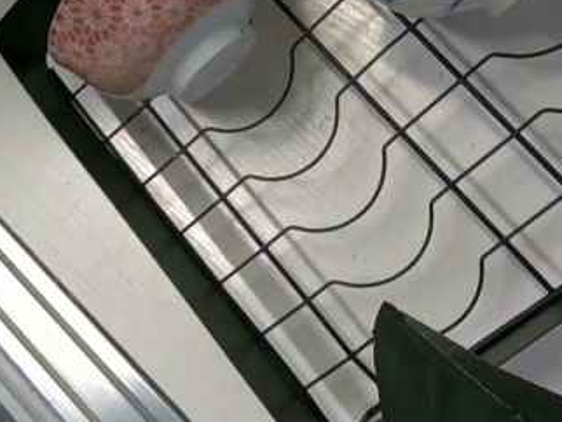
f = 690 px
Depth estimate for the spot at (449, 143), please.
about 0.350 metres

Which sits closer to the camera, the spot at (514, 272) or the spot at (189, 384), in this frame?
the spot at (514, 272)

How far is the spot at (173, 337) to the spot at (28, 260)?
about 0.112 metres

